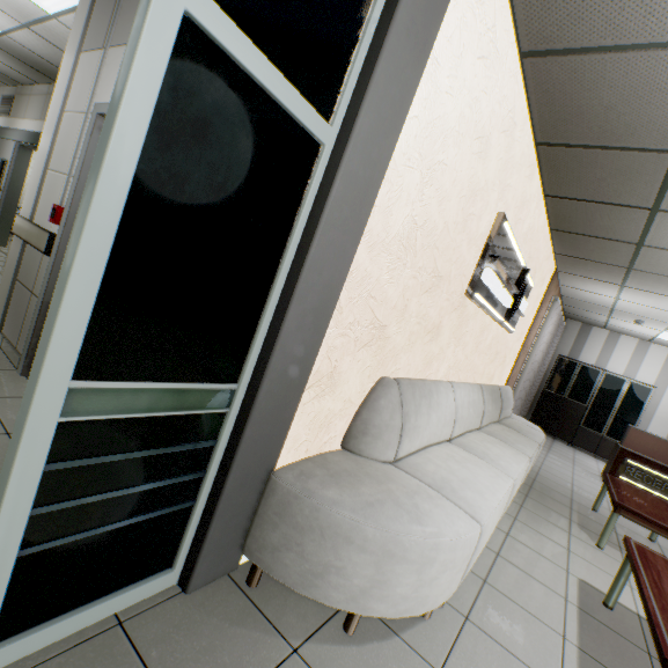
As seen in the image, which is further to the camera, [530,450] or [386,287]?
[530,450]

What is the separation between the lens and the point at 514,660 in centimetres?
191

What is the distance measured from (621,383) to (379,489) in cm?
1028

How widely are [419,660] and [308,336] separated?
1.61 metres

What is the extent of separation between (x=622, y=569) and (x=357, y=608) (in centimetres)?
238

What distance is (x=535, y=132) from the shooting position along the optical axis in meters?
3.03

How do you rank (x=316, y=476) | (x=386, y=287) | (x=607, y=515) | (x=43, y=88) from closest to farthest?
(x=316, y=476) → (x=386, y=287) → (x=607, y=515) → (x=43, y=88)

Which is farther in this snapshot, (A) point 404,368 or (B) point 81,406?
(A) point 404,368

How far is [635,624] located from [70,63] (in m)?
6.29

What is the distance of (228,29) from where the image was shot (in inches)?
41.0

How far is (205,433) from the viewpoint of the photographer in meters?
1.52

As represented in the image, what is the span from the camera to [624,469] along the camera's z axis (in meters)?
6.81

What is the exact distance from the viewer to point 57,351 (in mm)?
985

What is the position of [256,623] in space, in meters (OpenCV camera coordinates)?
(-0.34, 1.27, 1.61)

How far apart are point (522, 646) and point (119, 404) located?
8.10ft

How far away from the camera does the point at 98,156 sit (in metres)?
0.94

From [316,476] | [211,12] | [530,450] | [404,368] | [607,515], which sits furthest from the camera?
[607,515]

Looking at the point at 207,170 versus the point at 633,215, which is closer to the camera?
the point at 207,170

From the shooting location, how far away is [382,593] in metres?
1.62

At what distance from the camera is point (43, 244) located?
2976mm

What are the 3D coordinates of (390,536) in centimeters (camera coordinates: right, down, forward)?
(25, 89, 161)

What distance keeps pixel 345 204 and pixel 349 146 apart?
8.4 inches

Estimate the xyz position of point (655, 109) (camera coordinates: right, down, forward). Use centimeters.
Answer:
(205, -143, 235)
